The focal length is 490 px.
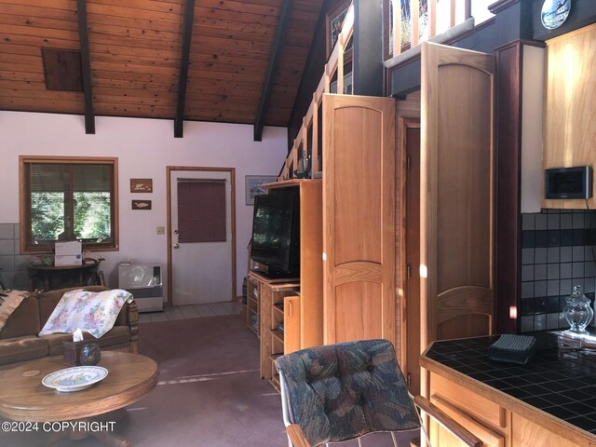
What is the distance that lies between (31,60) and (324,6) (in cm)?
366

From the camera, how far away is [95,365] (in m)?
2.98

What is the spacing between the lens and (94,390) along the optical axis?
261 centimetres

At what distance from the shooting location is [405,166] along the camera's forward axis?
3266 mm

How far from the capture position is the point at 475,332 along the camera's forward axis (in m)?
2.36

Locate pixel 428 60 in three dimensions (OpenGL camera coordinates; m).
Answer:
(0.58, 0.72, -2.16)

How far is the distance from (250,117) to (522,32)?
561 centimetres

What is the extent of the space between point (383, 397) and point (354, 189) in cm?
146

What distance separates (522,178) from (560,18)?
0.67m

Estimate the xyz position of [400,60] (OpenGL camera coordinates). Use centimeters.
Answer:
(66, 104, -313)

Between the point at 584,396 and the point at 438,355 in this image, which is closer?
the point at 584,396

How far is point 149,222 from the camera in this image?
275 inches

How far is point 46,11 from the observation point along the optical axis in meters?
5.49

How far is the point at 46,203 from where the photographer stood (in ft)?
21.6

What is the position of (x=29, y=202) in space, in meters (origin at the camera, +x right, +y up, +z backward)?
(-3.55, 0.28, -6.49)

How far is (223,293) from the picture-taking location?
744 cm

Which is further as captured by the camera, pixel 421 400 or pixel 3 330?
pixel 3 330

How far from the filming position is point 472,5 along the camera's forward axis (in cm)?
262

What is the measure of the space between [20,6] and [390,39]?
4192 mm

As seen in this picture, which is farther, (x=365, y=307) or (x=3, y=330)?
(x=3, y=330)

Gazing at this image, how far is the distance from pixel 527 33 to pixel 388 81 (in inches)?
51.8

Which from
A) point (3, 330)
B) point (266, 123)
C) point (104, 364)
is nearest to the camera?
point (104, 364)

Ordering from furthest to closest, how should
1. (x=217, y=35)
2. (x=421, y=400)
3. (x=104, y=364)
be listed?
(x=217, y=35), (x=104, y=364), (x=421, y=400)
